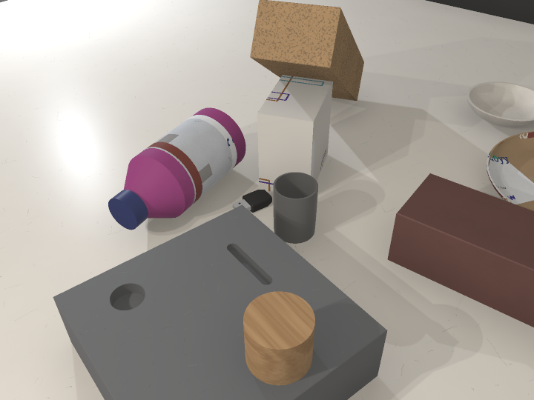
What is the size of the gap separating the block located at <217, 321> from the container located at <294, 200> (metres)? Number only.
0.030
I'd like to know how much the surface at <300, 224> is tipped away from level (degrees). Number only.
89
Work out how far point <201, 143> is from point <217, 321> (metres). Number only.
0.182
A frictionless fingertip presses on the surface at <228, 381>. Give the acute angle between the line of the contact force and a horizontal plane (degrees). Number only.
90
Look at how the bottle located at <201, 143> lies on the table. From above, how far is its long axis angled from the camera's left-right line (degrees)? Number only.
58
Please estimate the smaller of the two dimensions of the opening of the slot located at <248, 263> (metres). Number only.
0.008
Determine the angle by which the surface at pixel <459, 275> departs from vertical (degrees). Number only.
0
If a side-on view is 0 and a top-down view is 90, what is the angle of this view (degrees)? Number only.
39
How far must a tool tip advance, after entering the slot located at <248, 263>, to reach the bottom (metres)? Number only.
0.006
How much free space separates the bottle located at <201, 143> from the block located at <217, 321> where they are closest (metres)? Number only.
0.051
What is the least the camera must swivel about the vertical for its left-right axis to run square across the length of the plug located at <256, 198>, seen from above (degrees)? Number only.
57
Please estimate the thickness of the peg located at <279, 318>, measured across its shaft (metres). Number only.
0.038
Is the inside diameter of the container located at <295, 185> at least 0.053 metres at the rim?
no
